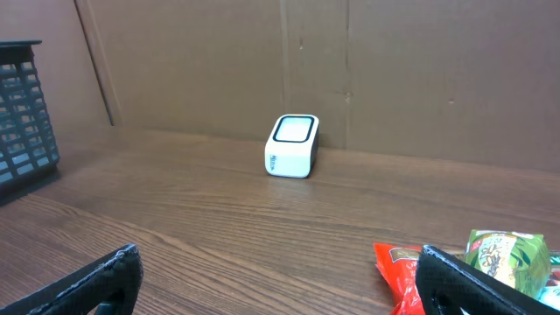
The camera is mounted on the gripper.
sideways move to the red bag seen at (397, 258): Right: 12 cm.
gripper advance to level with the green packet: 9 cm.
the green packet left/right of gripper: Right.
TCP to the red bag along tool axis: 15 cm.
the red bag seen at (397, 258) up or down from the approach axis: Down.
